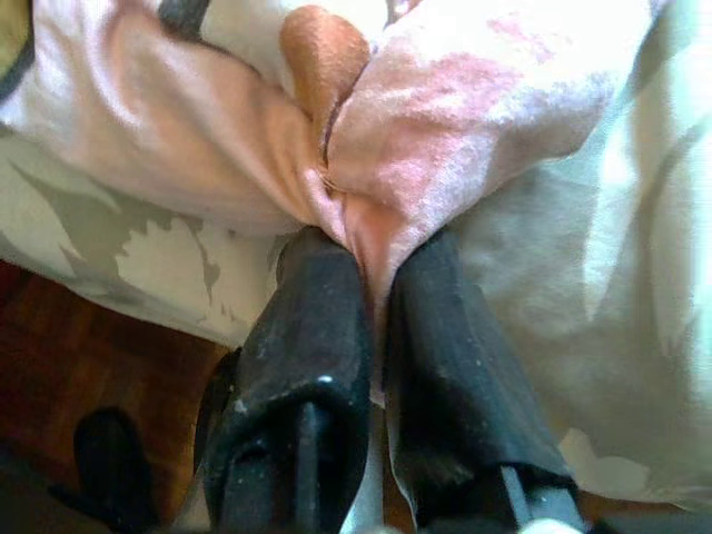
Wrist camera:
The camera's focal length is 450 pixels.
measured distance the spot at pixel (500, 157) to the spot at pixel (515, 296) (centimetres): 5
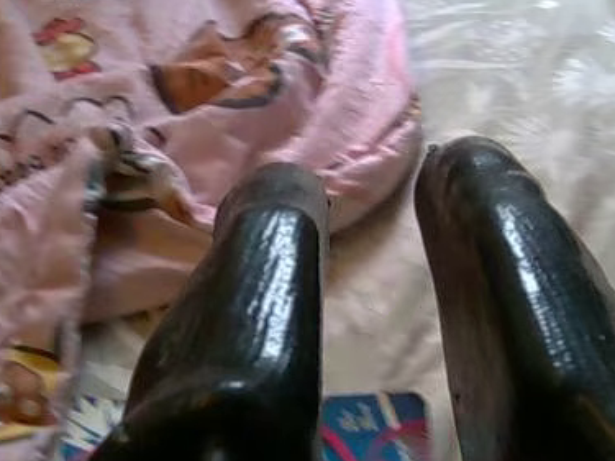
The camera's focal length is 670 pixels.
measured distance the spot at pixel (105, 417) to the spot at pixel (550, 10) (centimetres): 59
